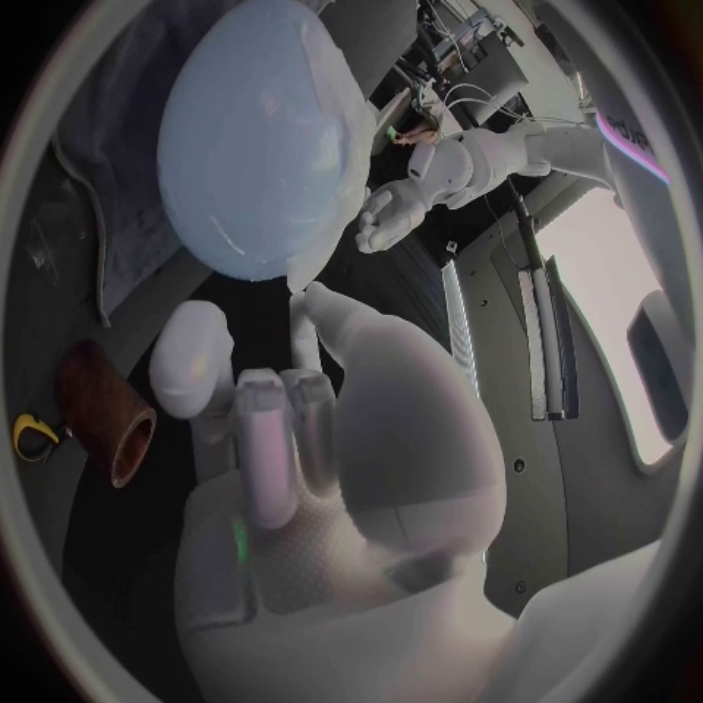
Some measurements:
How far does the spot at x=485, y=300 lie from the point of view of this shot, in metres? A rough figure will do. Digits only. 1.7
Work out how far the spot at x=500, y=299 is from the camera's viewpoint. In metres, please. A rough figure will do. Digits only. 1.6
